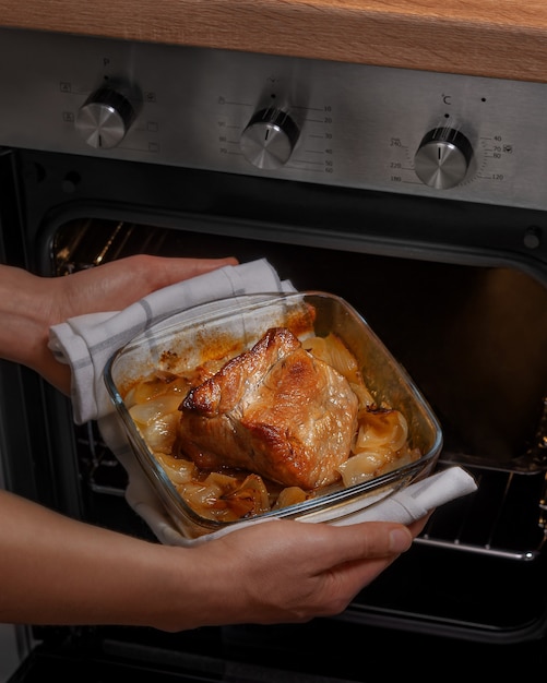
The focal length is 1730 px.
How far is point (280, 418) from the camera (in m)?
1.314
